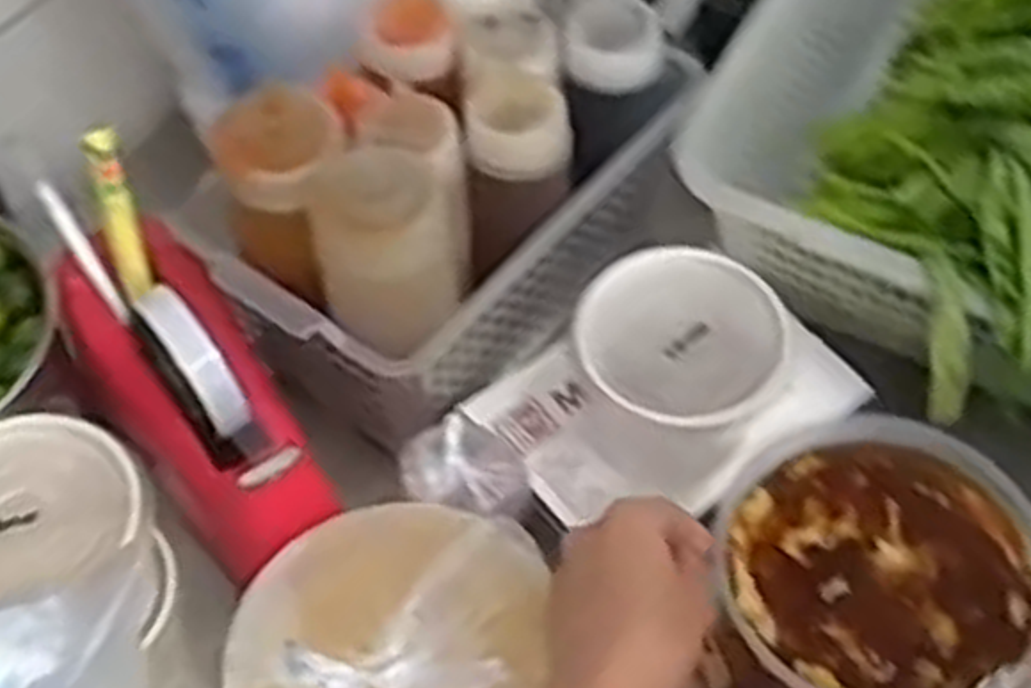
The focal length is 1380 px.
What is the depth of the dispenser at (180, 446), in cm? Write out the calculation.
Opposite edges: (65, 253), (270, 560)
Actual size ≈ 18.4 cm
Apparent size = sqrt((270 - 65)^2 + (560 - 253)^2) = 369 px
Distance = focal length * actual size / apparent size = 1380 * 18.4 / 369 = 68.8 cm
